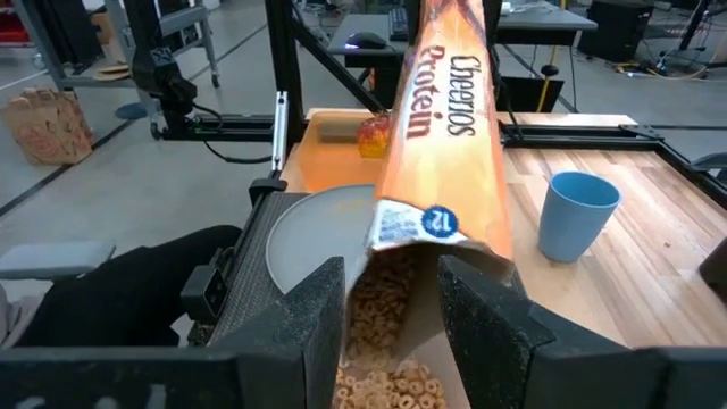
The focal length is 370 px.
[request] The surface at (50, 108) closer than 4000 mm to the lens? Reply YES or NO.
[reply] YES.
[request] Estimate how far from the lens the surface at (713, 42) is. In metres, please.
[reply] Approximately 3.66 m.
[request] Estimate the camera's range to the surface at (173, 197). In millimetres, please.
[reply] I'd say 2051 mm.
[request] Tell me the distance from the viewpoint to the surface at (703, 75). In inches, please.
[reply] The camera is 139 in from the surface at (703, 75).
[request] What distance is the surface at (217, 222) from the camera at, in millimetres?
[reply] I'd say 1871 mm.
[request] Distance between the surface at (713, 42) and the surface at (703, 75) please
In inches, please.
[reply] They're about 18 in apart.
